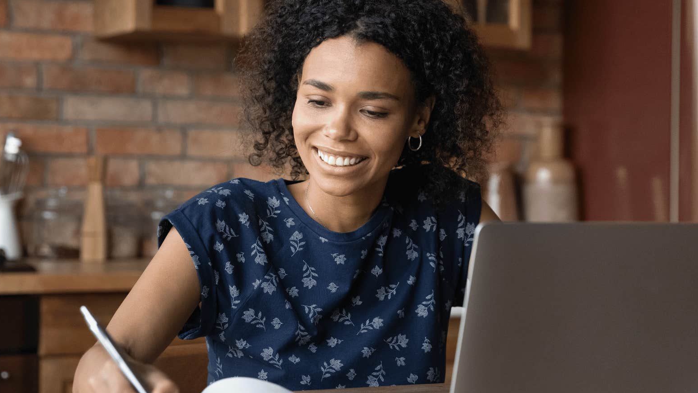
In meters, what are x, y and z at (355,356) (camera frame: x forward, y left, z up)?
(1.38, -0.01, -0.24)

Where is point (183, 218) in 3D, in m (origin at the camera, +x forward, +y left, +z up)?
(1.35, 0.24, -0.03)

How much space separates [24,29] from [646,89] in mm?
1820

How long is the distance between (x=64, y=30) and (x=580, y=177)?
1.72 meters

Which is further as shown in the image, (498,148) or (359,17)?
(498,148)

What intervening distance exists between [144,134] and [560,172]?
4.41 feet

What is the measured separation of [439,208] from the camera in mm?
1568

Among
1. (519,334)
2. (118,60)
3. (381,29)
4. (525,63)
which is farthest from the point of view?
(525,63)

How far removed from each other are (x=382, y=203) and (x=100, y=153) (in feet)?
4.65

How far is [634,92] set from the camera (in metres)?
2.85

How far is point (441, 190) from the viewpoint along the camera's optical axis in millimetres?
1565

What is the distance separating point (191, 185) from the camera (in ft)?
9.23

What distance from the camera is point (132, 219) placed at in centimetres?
271

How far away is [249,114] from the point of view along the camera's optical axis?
1.70 meters

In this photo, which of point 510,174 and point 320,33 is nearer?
point 320,33

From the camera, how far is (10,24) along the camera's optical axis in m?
2.59

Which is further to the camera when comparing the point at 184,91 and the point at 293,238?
the point at 184,91

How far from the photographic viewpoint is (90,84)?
8.82 feet

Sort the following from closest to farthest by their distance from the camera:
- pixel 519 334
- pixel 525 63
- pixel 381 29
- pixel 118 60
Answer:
pixel 519 334, pixel 381 29, pixel 118 60, pixel 525 63

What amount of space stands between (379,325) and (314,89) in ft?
1.22

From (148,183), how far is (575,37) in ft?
4.97

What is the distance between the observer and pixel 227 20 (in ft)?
8.35

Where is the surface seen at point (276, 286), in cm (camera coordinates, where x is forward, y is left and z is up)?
(140, 11, -14)
